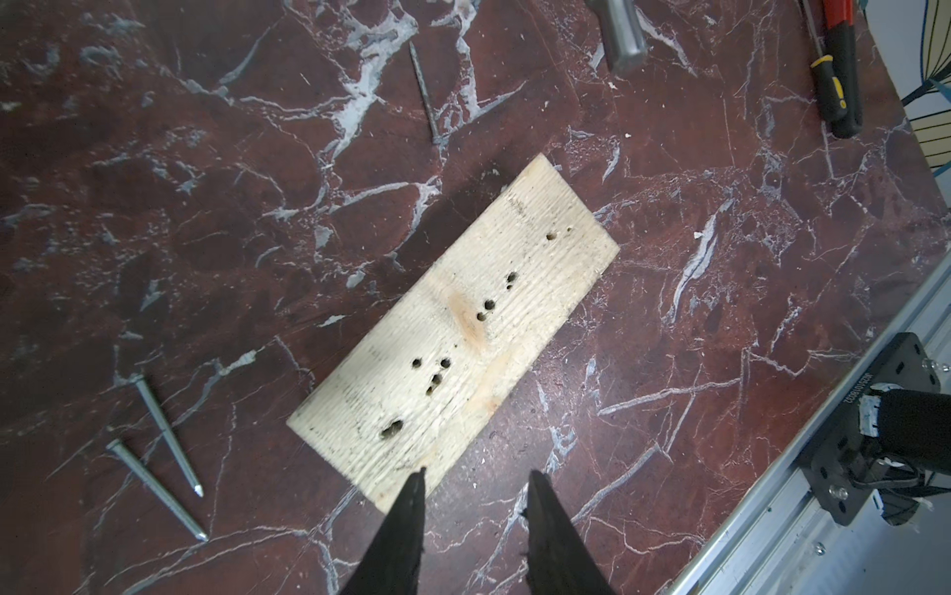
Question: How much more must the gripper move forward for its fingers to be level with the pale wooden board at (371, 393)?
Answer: 2.8 inches

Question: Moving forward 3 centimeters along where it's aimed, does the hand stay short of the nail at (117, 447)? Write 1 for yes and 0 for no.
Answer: 1

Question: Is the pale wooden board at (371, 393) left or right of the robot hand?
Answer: Left

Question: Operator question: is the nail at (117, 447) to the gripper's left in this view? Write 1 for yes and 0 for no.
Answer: 1

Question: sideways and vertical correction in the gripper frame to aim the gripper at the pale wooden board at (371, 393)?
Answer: Left by 2.1 inches, then down by 1.3 inches

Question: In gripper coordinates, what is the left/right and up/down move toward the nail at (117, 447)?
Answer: Left by 7.2 inches, then down by 2.1 inches

